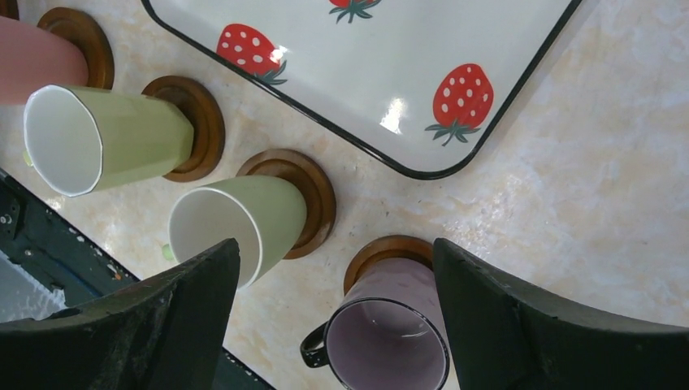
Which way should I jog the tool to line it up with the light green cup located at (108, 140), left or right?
Left

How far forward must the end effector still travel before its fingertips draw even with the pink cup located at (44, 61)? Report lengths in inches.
9.4 inches

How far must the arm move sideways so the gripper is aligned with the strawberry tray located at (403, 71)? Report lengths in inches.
2.1 inches right

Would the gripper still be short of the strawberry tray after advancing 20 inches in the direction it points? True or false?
False

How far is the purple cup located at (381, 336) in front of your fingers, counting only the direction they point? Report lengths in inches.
1.2 inches

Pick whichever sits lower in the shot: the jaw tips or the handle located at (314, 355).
The handle located at (314, 355)

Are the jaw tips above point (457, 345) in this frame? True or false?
True

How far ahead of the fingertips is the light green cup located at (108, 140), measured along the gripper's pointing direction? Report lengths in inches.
4.6 inches

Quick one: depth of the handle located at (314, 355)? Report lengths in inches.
11.0 inches

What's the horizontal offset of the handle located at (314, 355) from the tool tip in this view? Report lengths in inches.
0.8 inches left

